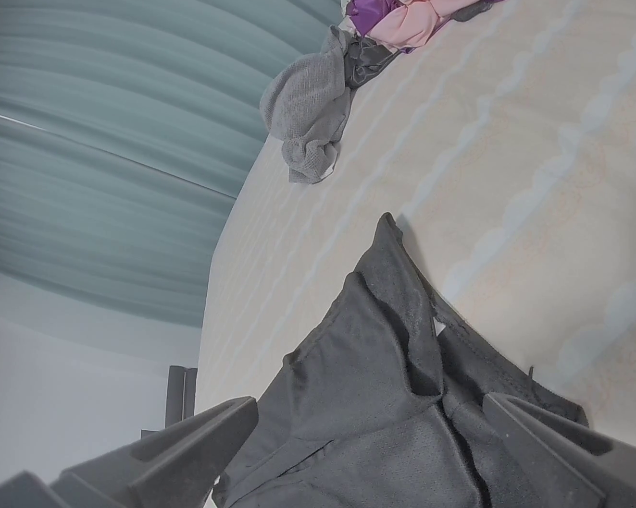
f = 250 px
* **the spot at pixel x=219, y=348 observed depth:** 68.1 centimetres
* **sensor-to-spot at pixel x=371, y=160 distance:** 26.5 centimetres
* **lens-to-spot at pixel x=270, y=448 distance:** 25.3 centimetres
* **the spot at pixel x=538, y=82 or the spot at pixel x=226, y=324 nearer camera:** The spot at pixel x=538, y=82
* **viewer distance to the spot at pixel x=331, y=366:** 19.6 centimetres
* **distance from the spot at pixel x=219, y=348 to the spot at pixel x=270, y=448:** 48.5 centimetres
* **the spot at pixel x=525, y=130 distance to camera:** 11.7 centimetres
